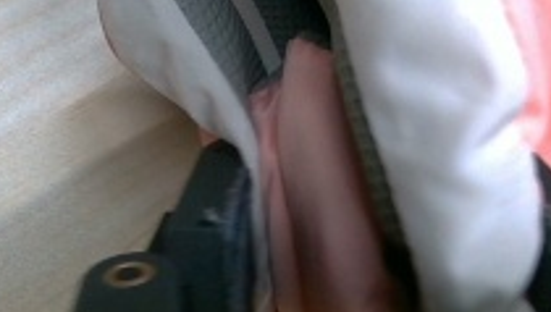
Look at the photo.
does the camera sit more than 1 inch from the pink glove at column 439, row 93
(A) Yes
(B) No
(A) Yes
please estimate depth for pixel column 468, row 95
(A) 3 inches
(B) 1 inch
(A) 3 inches
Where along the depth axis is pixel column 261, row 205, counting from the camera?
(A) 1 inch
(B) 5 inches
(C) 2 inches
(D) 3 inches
(D) 3 inches
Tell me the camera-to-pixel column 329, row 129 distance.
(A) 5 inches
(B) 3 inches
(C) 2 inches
(B) 3 inches
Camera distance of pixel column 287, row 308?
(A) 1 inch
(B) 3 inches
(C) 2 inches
(B) 3 inches
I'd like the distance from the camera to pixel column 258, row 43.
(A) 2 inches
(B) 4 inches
(B) 4 inches
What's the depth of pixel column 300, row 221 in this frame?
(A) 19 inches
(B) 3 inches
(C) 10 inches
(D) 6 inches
(B) 3 inches
